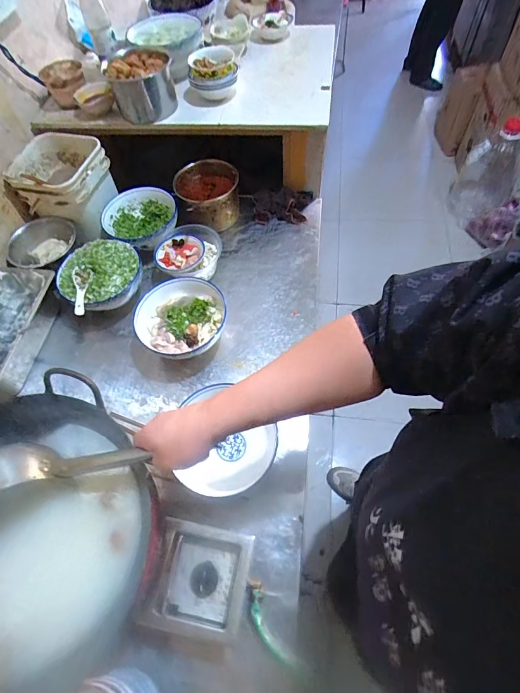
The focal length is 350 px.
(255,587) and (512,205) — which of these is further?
(512,205)

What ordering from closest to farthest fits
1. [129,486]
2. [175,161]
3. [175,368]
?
[129,486] < [175,368] < [175,161]

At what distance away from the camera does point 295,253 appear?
0.946m

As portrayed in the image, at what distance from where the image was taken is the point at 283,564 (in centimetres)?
59.9

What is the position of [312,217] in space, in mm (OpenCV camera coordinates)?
(149, -369, 1003)

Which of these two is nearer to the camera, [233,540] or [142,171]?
[233,540]

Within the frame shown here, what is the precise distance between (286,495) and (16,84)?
1218mm

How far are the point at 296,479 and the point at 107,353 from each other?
0.523 metres

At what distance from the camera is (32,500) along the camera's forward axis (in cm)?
50.8

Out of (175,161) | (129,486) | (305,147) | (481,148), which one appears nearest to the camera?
(129,486)

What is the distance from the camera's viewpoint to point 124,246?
859 millimetres

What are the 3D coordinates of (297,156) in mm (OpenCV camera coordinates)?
(106, -534, 990)

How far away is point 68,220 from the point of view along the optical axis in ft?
3.088

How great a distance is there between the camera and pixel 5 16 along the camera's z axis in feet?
2.805

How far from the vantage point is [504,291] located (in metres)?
0.250

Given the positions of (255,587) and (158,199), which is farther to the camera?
(158,199)

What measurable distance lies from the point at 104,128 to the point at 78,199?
9.10 inches

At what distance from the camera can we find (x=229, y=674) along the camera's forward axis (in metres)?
0.536

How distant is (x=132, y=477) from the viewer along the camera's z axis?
52.1 cm

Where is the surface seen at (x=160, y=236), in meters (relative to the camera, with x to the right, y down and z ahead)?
(-0.262, -0.290, 0.925)

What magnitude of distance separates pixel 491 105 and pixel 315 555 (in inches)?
88.36

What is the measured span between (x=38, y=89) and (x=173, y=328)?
31.49 inches

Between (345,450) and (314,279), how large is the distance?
92.2 centimetres
